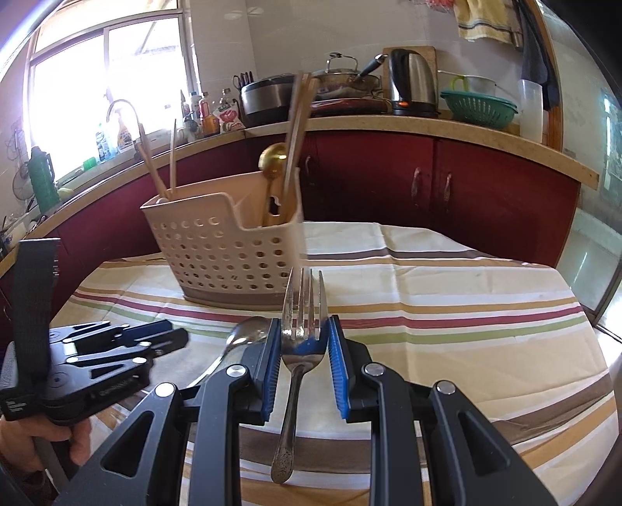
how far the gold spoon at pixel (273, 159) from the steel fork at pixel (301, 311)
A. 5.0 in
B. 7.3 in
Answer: B.
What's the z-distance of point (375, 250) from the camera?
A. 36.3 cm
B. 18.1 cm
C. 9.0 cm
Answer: A.
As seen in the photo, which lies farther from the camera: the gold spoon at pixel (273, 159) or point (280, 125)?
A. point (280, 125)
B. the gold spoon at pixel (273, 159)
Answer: A.
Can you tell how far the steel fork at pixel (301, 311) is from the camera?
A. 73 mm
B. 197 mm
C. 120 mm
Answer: C.
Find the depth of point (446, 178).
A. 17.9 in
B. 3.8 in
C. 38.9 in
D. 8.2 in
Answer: A.
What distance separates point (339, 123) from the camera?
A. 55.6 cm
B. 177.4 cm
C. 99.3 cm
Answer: A.
